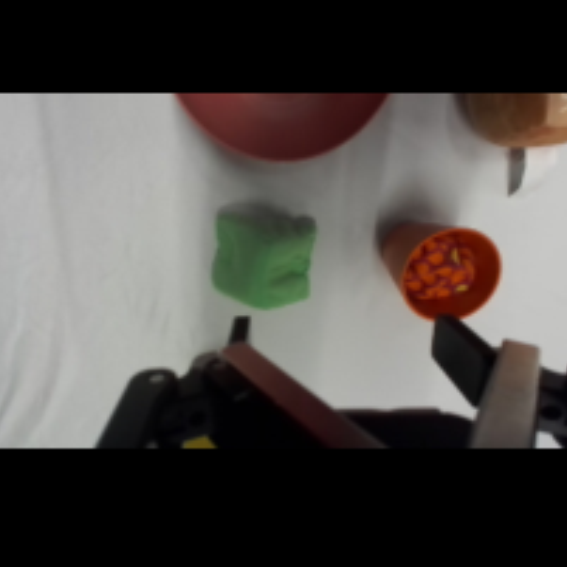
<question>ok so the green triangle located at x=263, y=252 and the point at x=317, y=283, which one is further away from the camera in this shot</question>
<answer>point at x=317, y=283</answer>
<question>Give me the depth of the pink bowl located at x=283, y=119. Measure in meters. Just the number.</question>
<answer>0.29</answer>
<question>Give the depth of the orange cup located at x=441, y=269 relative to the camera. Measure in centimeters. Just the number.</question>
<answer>28</answer>
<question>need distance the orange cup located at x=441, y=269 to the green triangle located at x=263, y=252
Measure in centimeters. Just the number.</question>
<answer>15</answer>
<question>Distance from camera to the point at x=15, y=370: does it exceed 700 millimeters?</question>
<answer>nope</answer>
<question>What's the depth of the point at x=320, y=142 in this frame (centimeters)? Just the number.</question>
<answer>26</answer>
